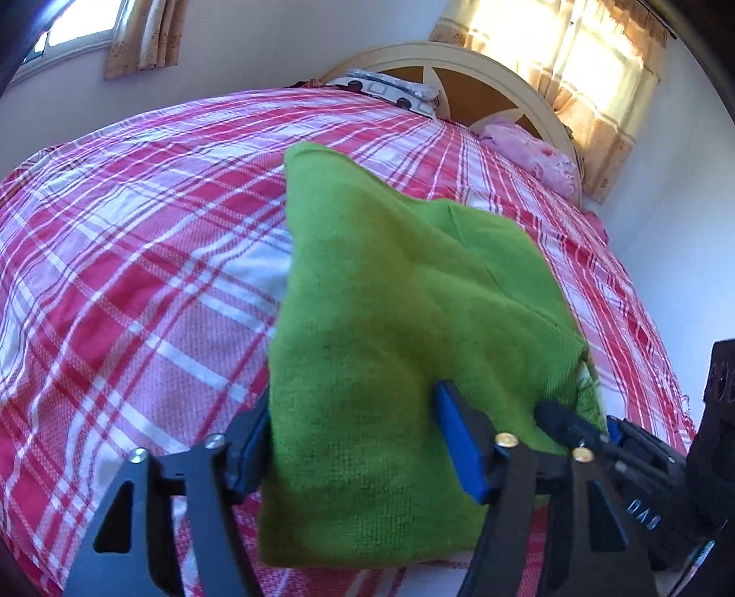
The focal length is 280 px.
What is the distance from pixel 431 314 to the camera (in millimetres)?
128

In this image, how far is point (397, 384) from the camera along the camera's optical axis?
0.099m

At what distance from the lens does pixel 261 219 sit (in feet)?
0.667

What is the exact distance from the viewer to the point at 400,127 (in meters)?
0.690

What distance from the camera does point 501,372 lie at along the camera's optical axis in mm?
129

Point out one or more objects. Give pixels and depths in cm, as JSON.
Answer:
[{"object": "small green knitted sweater", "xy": [394, 331], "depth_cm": 10.9}, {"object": "pink pillow", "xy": [537, 152], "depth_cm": 104.6}, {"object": "patterned pillow", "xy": [391, 90], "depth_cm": 113.1}, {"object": "red plaid bed", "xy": [137, 275], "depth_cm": 13.4}]

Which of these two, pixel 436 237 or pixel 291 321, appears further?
pixel 436 237

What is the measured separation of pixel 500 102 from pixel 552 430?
187.2cm

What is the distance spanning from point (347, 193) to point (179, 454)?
0.147 m

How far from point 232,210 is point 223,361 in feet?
0.447

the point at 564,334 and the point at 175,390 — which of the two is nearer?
the point at 175,390

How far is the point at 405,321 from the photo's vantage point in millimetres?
114

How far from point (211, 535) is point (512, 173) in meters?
1.066

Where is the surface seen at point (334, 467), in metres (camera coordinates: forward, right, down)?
(0.079, -0.008, 0.048)

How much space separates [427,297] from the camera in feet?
0.442

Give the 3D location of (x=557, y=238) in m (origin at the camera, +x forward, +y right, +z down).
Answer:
(0.440, 0.393, -0.150)

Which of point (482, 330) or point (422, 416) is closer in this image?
point (422, 416)

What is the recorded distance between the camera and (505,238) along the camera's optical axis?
0.655 feet
